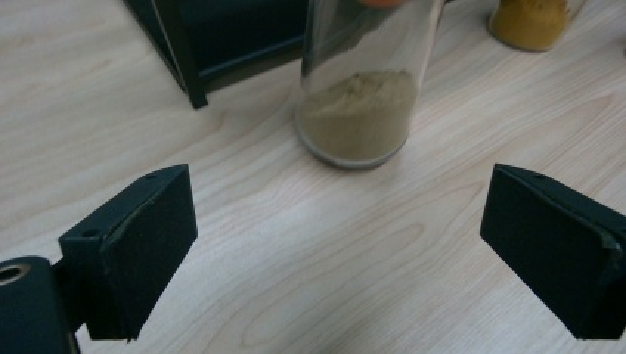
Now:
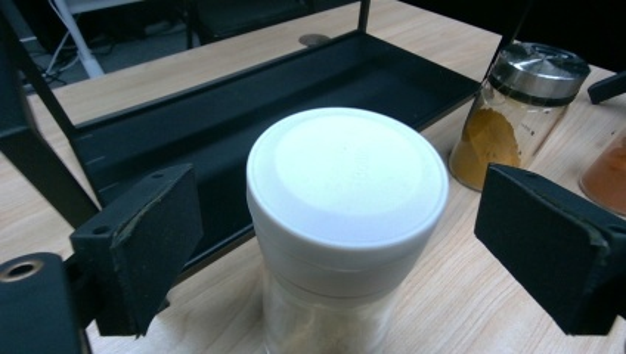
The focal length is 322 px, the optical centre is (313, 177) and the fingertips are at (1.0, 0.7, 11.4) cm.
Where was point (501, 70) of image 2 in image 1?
out of view
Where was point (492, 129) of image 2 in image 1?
out of view
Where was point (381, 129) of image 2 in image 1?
out of view
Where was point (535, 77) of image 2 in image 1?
out of view
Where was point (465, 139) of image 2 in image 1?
[505, 5]
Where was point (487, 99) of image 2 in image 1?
out of view
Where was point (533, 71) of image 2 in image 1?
out of view
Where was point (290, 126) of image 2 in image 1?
out of view
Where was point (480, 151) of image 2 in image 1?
[524, 1]
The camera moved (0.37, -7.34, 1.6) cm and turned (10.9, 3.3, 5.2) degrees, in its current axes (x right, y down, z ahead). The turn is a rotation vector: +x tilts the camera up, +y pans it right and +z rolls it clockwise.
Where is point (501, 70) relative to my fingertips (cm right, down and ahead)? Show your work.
Same point in image 1: out of view, so can't triangulate
Depth by eye ≈ 22.7 cm
Right of the camera ≈ 13.4 cm
Down from the camera ≈ -7.7 cm
Offset = (right, down, depth) - fingertips = (13.4, -7.7, 22.7) - (1.0, 0.7, 11.4) = (12.4, -8.4, 11.3) cm
Would the fingertips close on that exact spot? no
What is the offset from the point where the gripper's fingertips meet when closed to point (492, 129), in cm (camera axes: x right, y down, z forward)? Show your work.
Same point in image 1: out of view, so can't triangulate
Depth by eye ≈ 24.1 cm
Right of the camera = (x - centre x) * depth / focal length = (492 - 313) * 24.1 / 322 = 13.4 cm
Down from the camera = (y - centre y) * depth / focal length = (129 - 177) * 24.1 / 322 = -3.6 cm
Offset = (right, down, depth) - fingertips = (13.4, -3.6, 24.1) - (1.0, 0.7, 11.4) = (12.4, -4.3, 12.7) cm
Would the fingertips close on that exact spot? no
